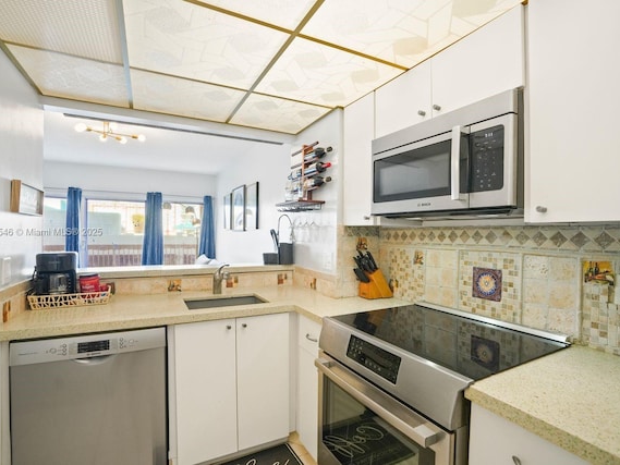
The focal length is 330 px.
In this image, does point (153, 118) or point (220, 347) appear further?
point (153, 118)

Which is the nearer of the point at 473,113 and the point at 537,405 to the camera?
the point at 537,405

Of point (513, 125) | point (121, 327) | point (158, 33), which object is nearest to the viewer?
point (513, 125)

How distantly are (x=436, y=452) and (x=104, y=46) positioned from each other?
1.93 m

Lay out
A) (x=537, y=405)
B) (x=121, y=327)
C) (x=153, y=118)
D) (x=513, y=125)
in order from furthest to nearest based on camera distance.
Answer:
(x=153, y=118)
(x=121, y=327)
(x=513, y=125)
(x=537, y=405)

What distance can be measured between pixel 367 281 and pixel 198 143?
9.29ft

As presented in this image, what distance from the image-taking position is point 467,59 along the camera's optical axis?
4.11ft

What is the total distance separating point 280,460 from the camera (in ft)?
5.89

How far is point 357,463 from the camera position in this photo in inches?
52.4

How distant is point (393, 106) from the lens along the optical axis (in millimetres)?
1618

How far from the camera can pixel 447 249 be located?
171 centimetres

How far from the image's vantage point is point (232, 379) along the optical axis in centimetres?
176

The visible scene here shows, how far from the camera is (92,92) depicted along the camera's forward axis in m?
1.82

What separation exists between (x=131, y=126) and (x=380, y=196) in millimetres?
2949

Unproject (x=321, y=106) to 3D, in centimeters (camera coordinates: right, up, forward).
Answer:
(7, 77, 199)

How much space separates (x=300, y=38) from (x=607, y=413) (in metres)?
1.51

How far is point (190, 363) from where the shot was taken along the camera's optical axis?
5.48ft

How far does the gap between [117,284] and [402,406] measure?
188cm

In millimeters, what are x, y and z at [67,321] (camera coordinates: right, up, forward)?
(-1116, -411, 1509)

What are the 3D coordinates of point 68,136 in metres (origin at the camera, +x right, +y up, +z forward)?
(-2.78, 1.10, 3.78)

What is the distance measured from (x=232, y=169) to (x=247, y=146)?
112cm

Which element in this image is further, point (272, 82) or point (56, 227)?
point (56, 227)

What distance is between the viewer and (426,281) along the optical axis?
1.83 meters
